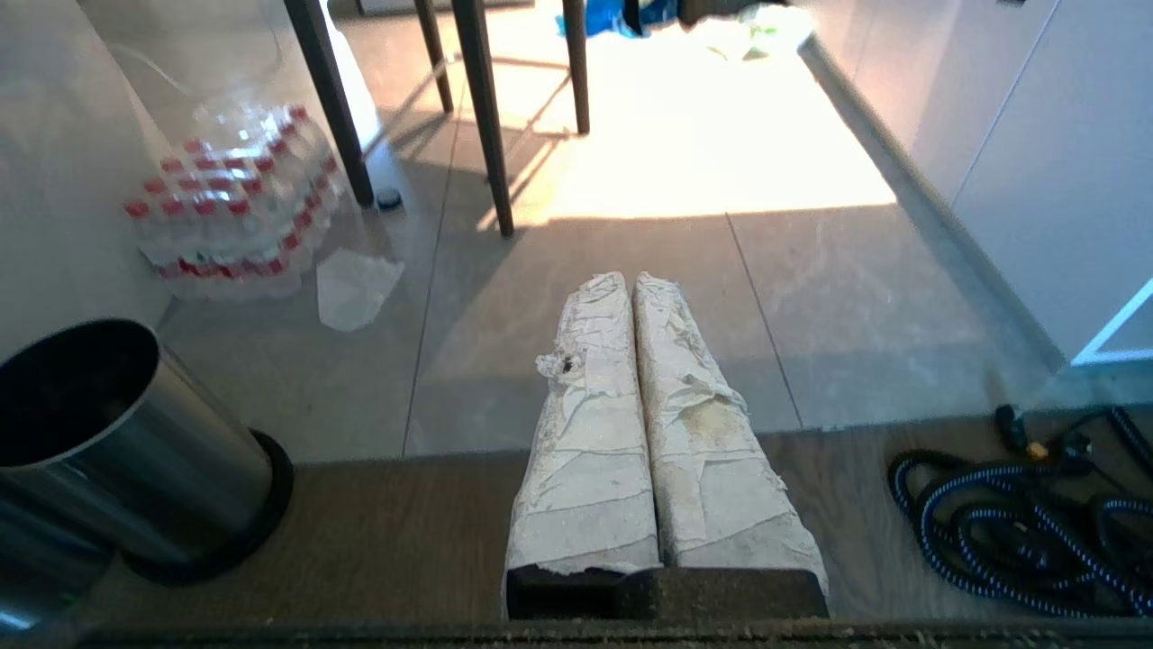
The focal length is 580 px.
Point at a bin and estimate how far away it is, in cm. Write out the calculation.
Position in the image: (130, 453)
Endpoints: (85, 527), (185, 372)
Span in the image = sqrt((185 - 85)**2 + (527 - 372)**2) = 184 px
Real span ~ 20.2 cm
Depth = focal length * real span / span in the image = 580 * 20.2 / 184 = 63.7 cm
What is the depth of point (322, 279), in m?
1.15
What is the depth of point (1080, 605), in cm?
69.5
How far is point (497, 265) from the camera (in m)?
1.16
